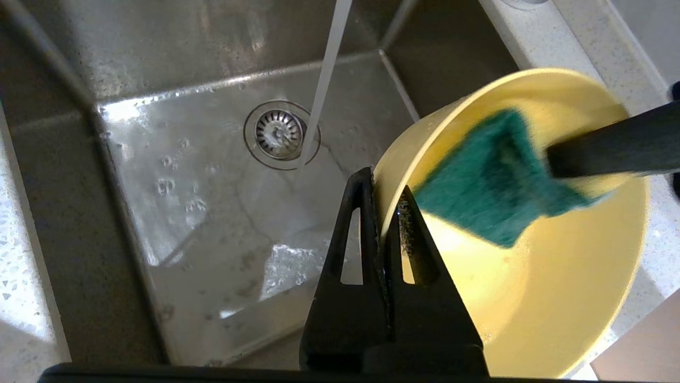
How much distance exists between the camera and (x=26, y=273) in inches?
8.47

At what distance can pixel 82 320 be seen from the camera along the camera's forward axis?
244 mm

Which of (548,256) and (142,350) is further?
(142,350)

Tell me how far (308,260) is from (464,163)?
0.338 m

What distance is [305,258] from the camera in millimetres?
460

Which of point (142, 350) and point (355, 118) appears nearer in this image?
point (142, 350)

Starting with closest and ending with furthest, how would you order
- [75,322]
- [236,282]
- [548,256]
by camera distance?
[548,256]
[75,322]
[236,282]

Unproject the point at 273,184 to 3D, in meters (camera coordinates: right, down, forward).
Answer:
(-0.089, -0.017, 0.470)

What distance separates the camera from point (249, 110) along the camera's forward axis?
48.9 cm

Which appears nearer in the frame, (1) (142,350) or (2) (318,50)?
(1) (142,350)

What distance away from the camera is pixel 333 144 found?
50.5 cm

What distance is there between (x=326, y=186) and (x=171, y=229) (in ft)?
0.675

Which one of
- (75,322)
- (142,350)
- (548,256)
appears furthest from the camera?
(142,350)

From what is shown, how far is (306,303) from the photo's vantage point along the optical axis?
1.478 ft

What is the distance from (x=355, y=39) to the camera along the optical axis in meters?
0.502

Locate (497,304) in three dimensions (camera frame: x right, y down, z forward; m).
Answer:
(0.074, 0.050, 0.161)

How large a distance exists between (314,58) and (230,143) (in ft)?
0.589

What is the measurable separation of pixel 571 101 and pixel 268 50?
415 mm

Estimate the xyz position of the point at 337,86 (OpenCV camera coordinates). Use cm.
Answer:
(-0.3, -16.9, 53.1)

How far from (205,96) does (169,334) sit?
309 millimetres

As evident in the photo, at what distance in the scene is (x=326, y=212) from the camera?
0.477 metres

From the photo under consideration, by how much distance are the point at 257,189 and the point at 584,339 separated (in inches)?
15.59

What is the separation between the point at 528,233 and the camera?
0.545 feet
